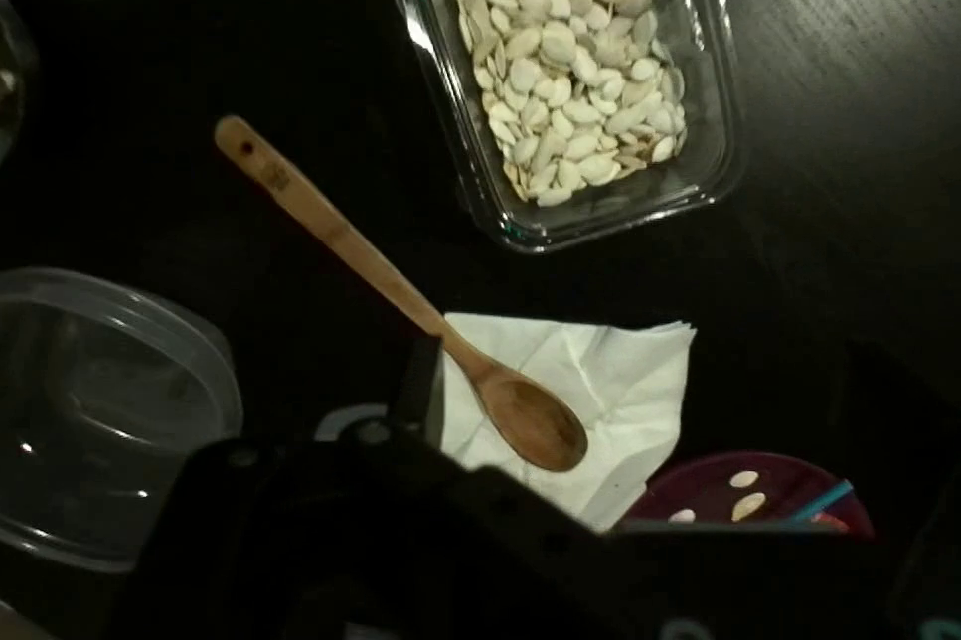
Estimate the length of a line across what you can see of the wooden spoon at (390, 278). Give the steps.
Physical size ≈ 30.2 cm
Edges: (228, 116), (576, 464)
Apparent size = sqrt((576 - 228)^2 + (464 - 116)^2) = 492 px
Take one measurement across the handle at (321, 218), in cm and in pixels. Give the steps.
Physical size ≈ 20.6 cm
Edges: (219, 122), (474, 361)
Apparent size = sqrt((474 - 219)^2 + (361 - 122)^2) = 349 px
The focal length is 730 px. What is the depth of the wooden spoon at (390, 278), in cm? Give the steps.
Distance from the camera = focal length * physical size / apparent size = 730 * 30.2 / 492 = 44.8 cm
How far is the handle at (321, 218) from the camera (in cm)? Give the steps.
Distance from the camera = focal length * physical size / apparent size = 730 * 20.6 / 349 = 43.1 cm
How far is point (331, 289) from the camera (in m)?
0.449
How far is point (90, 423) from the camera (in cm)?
47.4
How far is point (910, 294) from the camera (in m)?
0.448
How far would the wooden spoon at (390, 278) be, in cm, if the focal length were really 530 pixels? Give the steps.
Distance from the camera = focal length * physical size / apparent size = 530 * 30.2 / 492 = 32.5 cm
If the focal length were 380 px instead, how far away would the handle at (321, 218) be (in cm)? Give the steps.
Distance from the camera = focal length * physical size / apparent size = 380 * 20.6 / 349 = 22.4 cm
